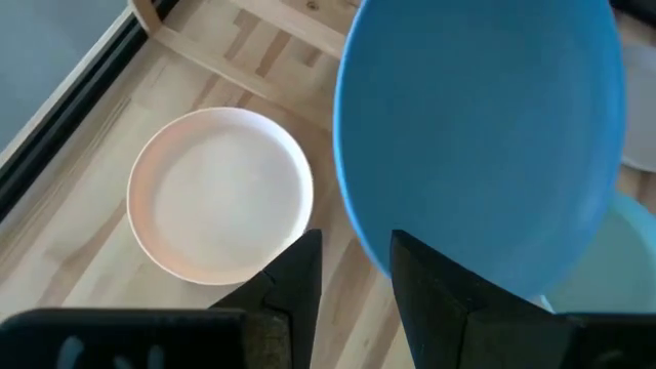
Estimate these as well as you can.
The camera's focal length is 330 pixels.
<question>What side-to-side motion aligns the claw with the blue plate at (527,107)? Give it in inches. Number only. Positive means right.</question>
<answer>4.3</answer>
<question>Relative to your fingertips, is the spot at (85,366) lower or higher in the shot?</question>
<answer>lower</answer>
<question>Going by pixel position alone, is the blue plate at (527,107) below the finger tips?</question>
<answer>no</answer>
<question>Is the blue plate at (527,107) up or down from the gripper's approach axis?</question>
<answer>up</answer>
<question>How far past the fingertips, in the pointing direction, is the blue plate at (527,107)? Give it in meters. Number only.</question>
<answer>0.108</answer>
